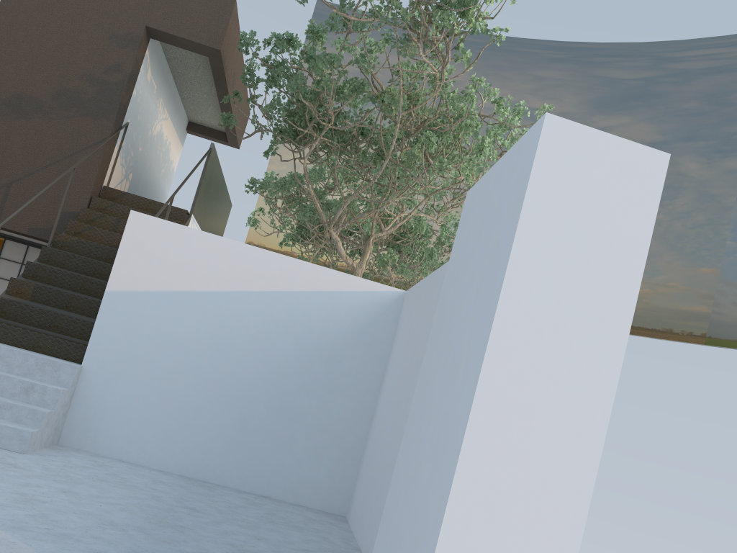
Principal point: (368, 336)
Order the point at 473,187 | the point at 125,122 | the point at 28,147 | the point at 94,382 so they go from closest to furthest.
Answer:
1. the point at 473,187
2. the point at 94,382
3. the point at 28,147
4. the point at 125,122

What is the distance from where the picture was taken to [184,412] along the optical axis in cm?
589

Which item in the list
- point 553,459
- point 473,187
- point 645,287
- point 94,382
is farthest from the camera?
point 645,287

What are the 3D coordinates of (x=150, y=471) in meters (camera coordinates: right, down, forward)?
(-1.93, 1.20, 5.63)

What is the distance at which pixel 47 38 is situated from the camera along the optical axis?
8033 millimetres

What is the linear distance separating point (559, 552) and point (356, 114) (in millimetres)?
6754

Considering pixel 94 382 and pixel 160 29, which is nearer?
pixel 94 382

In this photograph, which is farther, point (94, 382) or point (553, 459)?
point (94, 382)

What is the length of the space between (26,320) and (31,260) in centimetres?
285

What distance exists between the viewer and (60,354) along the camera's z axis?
5.95 m

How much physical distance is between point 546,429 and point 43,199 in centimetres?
765

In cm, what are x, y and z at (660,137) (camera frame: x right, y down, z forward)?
(837, -570, 1822)

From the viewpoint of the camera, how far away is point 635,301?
2.24m

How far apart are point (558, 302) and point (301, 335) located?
410 cm

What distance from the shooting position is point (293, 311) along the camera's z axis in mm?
6090

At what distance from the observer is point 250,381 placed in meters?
5.99

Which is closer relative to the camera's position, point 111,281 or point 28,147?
point 111,281

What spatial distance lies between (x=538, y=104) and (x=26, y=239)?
53.4 feet

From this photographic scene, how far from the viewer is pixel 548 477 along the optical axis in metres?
2.15

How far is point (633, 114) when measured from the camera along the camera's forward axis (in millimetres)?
18736

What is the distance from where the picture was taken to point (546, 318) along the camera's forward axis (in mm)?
2186

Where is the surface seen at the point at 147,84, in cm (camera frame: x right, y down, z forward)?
(-310, -354, 893)

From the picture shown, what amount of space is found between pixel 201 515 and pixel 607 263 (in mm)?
3467
